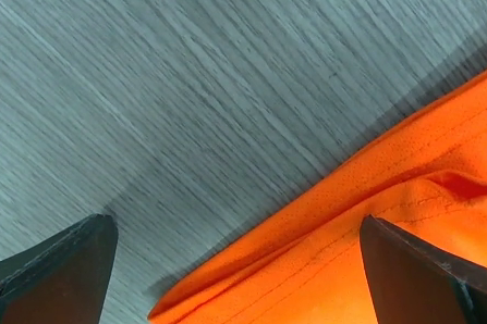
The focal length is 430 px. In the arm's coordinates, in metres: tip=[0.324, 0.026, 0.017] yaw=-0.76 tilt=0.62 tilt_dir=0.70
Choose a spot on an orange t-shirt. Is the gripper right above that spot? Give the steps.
Orange t-shirt: at (484, 174)
Spot straight below the gripper: (236, 221)
Error right in the image ≈ 0.089 m
Error up in the image ≈ 0.018 m
Image right, in the arm's axes = (cos(yaw), sin(yaw)) = (cos(-0.76), sin(-0.76)) = (0.725, -0.689)
Image up, in the arm's axes = (-sin(yaw), cos(yaw)) = (0.689, 0.725)
Move = error right × image right + error up × image up = 0.089 × (0.725, -0.689) + 0.018 × (0.689, 0.725) = (0.077, -0.048) m
Target = tip + move = (0.324, 0.026) + (0.077, -0.048) = (0.401, -0.022) m
Distance to move = √(0.077² + (-0.048)²) = 0.091 m
Lined up (within 0.02 m)? 0.091 ≥ 0.02, so no
